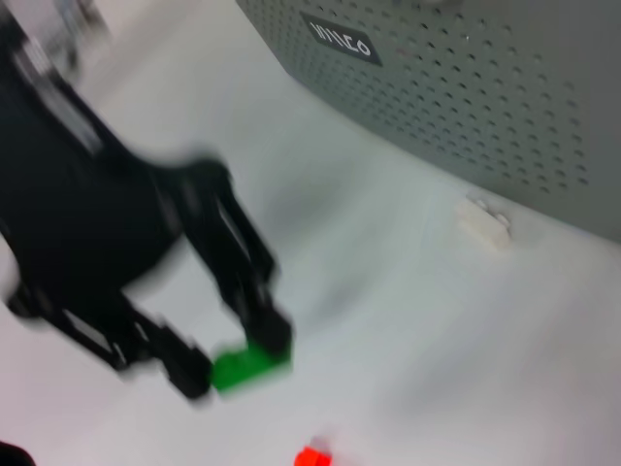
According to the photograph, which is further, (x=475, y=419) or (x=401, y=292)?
(x=401, y=292)

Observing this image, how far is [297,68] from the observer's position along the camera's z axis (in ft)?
1.36

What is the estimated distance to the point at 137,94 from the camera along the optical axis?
55.6 cm

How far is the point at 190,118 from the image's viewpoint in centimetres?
50.2

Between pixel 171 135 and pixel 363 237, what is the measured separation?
223mm

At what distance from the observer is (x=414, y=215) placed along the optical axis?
0.36 metres

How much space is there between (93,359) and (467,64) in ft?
1.07

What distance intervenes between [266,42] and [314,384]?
246 millimetres

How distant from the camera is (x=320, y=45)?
33.0 centimetres

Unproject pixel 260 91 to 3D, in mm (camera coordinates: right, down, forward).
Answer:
(-46, -117, 477)

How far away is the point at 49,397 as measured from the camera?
16.63 inches

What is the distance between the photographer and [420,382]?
30.7 centimetres

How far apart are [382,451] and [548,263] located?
129 mm

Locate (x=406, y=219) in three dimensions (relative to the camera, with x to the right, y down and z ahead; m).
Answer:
(0.054, -0.010, 0.358)

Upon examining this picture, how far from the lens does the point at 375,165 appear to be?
1.271 ft

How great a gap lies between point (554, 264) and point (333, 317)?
0.13 metres

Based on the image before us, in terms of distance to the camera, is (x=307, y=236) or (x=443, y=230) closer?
(x=443, y=230)

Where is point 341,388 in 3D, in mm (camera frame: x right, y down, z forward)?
(13, 85, 326)

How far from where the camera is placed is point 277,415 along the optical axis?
0.34 m

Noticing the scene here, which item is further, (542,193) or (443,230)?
(443,230)

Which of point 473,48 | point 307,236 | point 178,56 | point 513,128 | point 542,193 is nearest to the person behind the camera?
point 473,48

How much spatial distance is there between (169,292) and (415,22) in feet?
0.86

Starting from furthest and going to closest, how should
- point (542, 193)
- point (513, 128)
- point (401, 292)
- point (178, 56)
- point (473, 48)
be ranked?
point (178, 56) → point (401, 292) → point (542, 193) → point (513, 128) → point (473, 48)
